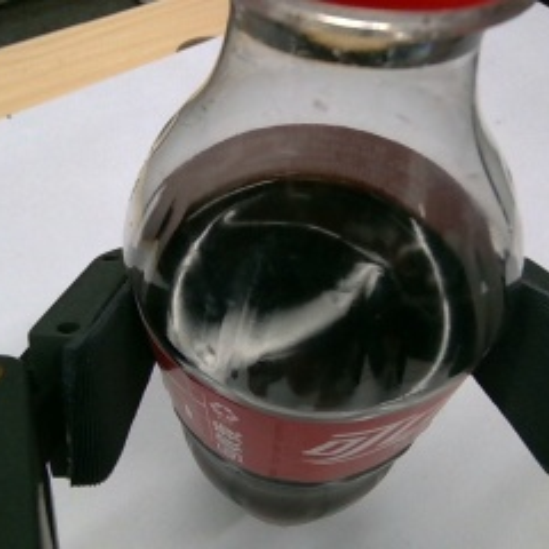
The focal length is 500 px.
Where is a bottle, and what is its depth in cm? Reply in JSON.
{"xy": [323, 245], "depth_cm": 6.9}
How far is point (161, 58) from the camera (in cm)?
32.8
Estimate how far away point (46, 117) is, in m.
0.27
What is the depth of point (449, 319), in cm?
7.3
